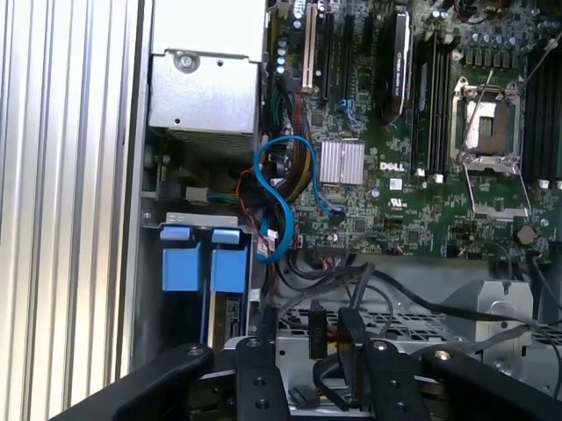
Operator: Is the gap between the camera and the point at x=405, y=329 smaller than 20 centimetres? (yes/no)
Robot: No
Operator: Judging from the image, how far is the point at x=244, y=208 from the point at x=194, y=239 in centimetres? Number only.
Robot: 5.7
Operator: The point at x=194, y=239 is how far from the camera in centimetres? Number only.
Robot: 22.0
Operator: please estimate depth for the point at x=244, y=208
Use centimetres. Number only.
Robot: 26.6
